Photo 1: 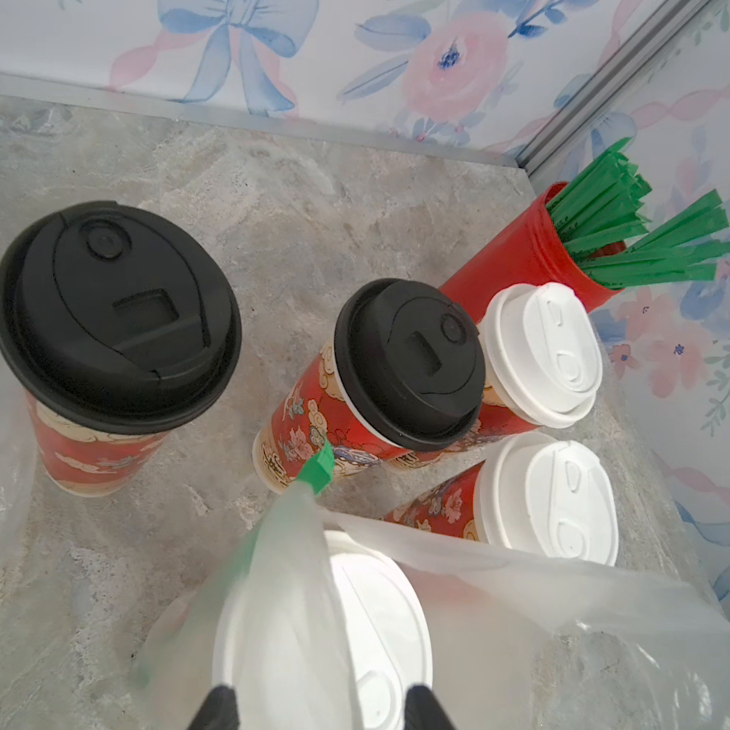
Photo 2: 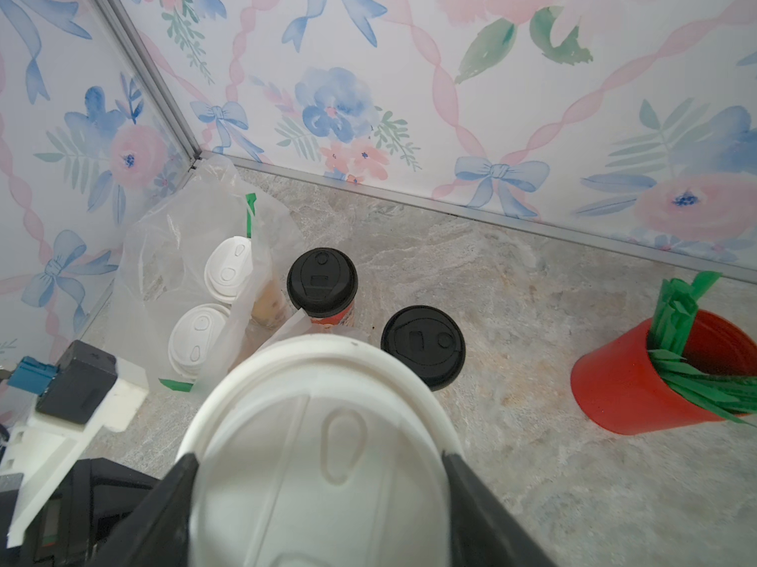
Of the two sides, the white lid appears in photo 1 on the right.
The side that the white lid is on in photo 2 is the left.
